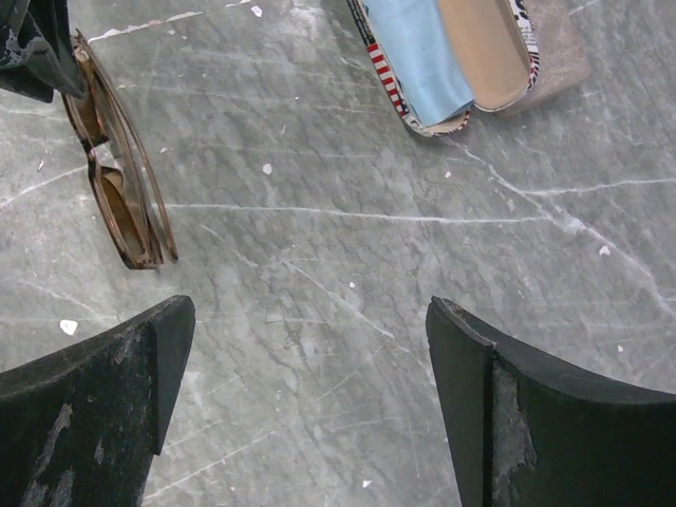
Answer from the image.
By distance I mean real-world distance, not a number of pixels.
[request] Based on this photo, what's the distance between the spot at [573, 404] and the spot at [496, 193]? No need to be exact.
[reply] 30 centimeters
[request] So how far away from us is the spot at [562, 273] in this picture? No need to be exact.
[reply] 35 centimeters
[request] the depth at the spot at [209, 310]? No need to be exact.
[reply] 30 centimeters
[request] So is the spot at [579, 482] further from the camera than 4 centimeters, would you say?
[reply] yes
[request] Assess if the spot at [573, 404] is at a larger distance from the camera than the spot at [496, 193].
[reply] no
